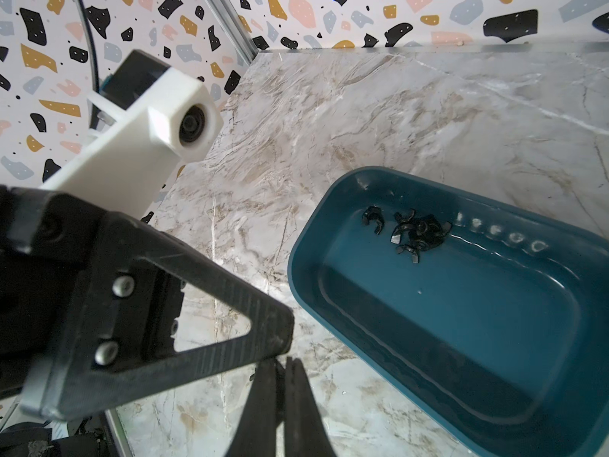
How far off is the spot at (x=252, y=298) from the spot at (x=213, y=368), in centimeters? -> 2.4 centimeters
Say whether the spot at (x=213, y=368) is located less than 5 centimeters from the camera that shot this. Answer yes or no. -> no
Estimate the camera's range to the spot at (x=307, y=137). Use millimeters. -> 440 millimeters
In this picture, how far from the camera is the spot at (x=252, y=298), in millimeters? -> 91 millimeters
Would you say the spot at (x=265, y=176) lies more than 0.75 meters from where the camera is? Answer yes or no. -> no
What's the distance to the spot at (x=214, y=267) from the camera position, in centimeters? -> 9.0 centimeters
